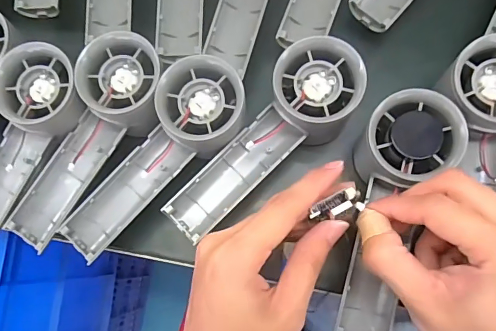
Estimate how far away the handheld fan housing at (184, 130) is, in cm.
28.4
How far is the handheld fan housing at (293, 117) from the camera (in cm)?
27.1
